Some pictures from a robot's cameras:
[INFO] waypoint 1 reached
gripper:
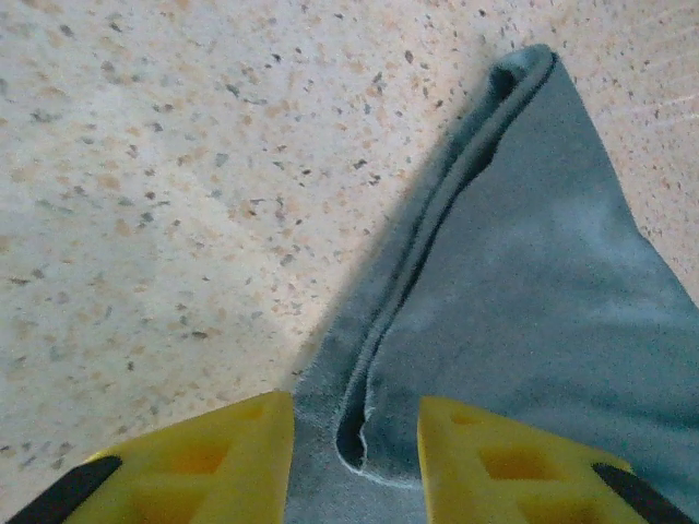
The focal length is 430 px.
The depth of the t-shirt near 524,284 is 15.8cm.
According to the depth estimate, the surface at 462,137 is 14.4cm from the camera.
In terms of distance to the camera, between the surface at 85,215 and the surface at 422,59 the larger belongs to the surface at 422,59.
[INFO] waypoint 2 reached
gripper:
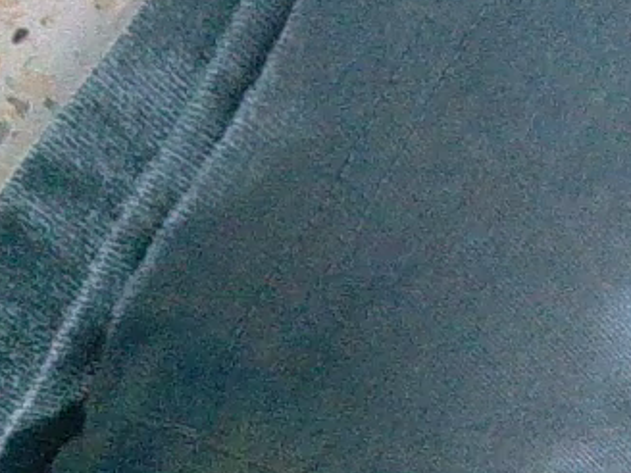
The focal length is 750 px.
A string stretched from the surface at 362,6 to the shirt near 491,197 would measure 3.2cm.
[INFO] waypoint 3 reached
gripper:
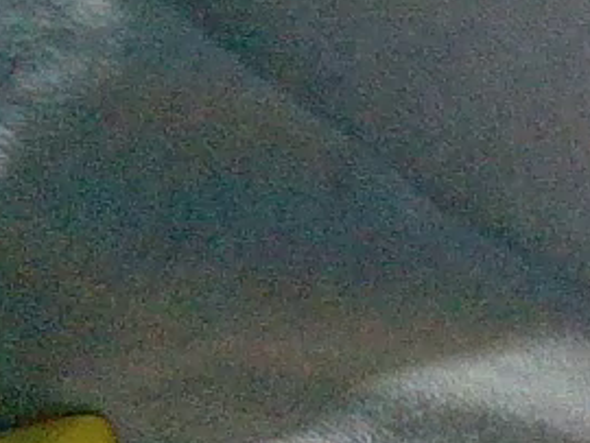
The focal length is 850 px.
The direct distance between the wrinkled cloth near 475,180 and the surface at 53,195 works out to 4.8cm.
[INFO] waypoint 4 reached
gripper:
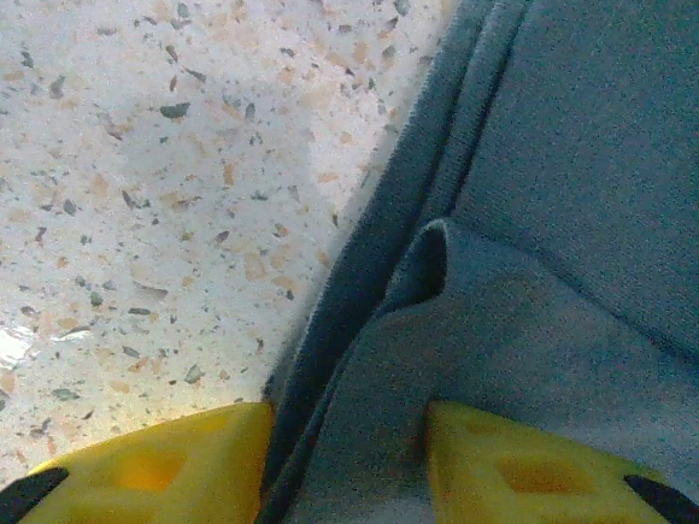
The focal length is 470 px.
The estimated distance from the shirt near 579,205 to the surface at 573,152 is 1.0cm.
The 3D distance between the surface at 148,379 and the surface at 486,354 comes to 6.1cm.
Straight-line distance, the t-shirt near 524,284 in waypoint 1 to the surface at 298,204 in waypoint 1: 9.3cm.
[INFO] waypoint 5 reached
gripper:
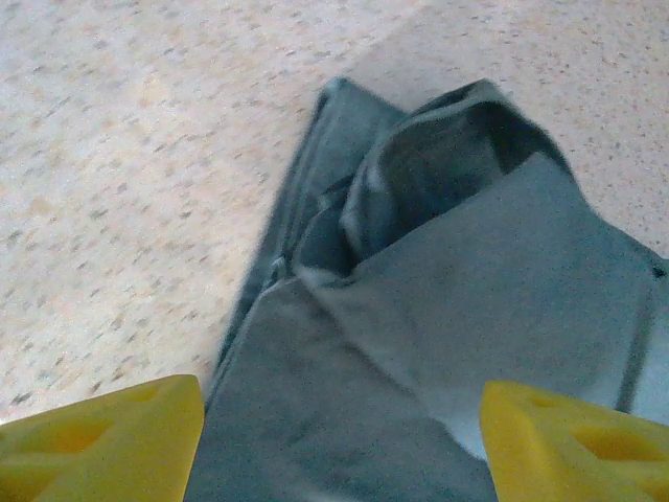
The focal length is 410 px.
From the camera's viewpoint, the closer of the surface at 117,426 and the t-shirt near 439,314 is the surface at 117,426.
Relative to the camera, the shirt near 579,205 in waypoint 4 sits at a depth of 9.0cm.
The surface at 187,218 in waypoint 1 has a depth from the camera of 9.9cm.
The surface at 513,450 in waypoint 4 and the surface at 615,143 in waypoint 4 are 6.0cm apart.
